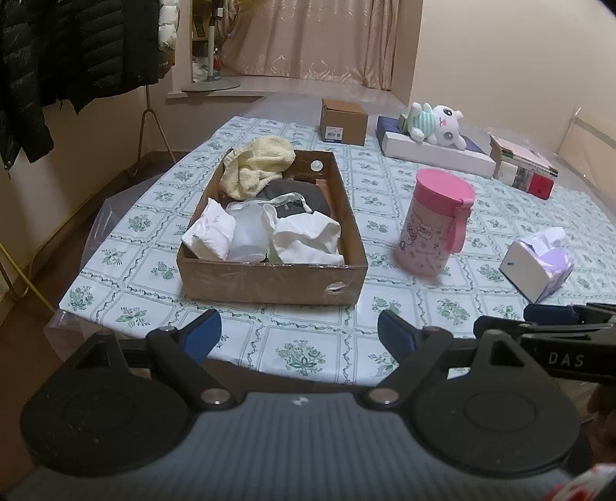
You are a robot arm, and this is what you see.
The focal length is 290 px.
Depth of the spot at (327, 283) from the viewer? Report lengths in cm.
about 32.3 centimetres

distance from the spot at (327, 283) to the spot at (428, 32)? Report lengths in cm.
about 162.7 centimetres

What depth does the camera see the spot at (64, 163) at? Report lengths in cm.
about 101.0 centimetres

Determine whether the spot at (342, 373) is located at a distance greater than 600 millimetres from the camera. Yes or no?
no

